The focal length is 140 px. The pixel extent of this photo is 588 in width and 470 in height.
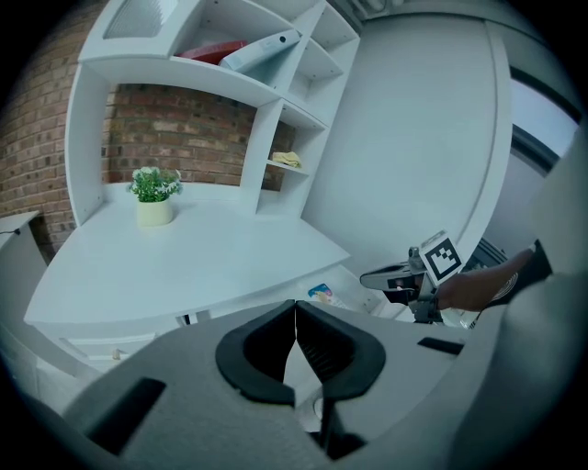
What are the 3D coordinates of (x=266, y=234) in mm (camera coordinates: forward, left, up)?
(523, 103, -9)

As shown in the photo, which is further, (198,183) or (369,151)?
(369,151)

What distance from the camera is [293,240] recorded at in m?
0.544

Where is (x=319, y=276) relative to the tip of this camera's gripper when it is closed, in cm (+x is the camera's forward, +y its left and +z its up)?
(47.1, -10.2, -14.0)

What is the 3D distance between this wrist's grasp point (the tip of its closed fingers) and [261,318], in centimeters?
4.8

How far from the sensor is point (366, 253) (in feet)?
2.710

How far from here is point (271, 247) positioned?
1.500ft

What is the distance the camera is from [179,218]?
424 mm

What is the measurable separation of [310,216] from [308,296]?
0.790 metres

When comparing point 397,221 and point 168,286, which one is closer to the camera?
point 168,286

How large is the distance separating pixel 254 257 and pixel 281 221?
0.316m

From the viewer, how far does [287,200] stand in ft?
2.794

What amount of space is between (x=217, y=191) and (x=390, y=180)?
0.955 meters

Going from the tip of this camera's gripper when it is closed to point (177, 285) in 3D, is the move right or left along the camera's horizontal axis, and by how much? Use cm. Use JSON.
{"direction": "left", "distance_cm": 24.9}

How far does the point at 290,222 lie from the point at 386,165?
0.657 meters

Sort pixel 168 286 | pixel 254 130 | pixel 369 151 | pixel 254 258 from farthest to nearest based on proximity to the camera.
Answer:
pixel 369 151 → pixel 254 130 → pixel 254 258 → pixel 168 286

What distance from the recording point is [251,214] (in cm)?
61.6

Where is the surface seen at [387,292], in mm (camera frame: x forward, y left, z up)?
(247, -197, -127)

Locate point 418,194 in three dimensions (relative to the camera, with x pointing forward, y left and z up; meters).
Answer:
(0.570, -0.654, 0.201)

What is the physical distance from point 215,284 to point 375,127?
1.128 meters

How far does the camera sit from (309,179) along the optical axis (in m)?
0.711

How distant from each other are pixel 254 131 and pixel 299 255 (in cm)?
60.5

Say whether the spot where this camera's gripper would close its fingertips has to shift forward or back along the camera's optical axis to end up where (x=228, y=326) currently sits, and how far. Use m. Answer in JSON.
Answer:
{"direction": "back", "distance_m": 0.049}

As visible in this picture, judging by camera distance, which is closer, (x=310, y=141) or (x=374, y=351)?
(x=374, y=351)

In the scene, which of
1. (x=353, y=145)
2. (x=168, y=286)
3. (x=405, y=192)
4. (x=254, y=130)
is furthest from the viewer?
(x=353, y=145)

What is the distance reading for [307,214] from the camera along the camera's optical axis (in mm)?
1196

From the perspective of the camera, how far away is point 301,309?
0.089 metres
